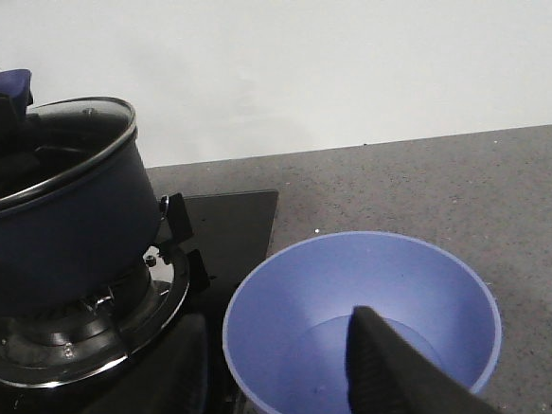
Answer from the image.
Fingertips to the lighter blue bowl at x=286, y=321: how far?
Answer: 211mm
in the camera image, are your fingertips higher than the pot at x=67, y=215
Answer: no
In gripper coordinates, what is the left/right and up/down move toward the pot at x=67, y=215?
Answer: 130mm left / 31mm down
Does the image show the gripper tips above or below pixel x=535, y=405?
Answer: above
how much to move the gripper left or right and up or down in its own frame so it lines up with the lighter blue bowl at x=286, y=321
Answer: 8mm right / 111mm down
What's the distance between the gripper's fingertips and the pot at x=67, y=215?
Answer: 222mm
